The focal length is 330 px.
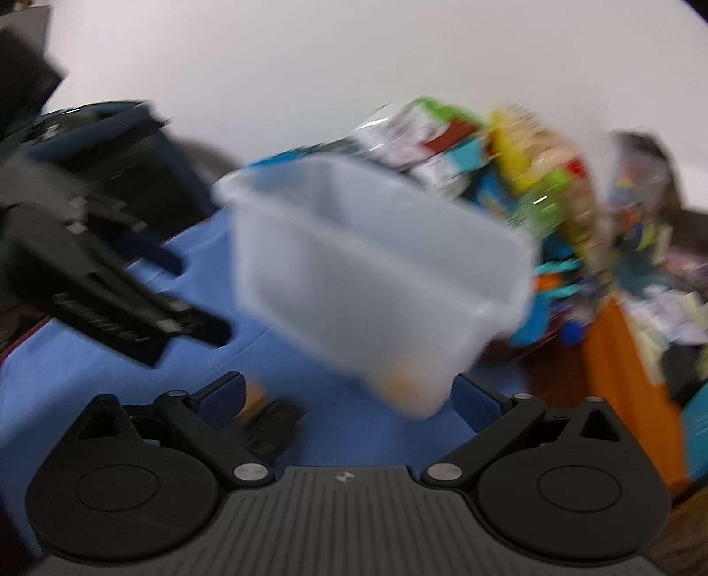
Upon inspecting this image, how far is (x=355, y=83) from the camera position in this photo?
2.162 feet

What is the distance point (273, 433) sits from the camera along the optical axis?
0.228 m

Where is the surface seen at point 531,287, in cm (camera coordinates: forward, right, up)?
(21.9, 13.5, 0.8)

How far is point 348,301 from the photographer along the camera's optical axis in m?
0.248

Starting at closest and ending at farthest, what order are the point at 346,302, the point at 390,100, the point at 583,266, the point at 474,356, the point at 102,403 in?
the point at 102,403, the point at 474,356, the point at 346,302, the point at 583,266, the point at 390,100

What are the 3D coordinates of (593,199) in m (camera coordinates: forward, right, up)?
(0.392, 0.375, 0.151)

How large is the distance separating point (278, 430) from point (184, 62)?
1.125 meters

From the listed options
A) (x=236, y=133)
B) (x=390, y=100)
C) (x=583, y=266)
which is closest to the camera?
(x=583, y=266)

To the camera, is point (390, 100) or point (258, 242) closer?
point (258, 242)

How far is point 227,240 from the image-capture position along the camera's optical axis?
433 millimetres

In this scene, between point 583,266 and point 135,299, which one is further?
point 583,266

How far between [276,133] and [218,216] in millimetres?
458

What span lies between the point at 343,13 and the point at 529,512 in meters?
0.877

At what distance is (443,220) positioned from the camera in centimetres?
34.2

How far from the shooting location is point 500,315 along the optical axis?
180 mm

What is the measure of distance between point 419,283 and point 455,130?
390 mm

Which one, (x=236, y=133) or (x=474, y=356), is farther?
(x=236, y=133)

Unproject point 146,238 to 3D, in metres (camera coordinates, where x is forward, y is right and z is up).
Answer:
(0.184, -0.133, 0.039)

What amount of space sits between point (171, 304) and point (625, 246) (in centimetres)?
65.7

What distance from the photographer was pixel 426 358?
23.3 centimetres

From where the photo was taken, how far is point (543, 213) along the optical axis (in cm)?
36.4

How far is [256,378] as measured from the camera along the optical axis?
282mm

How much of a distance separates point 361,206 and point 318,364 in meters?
0.196
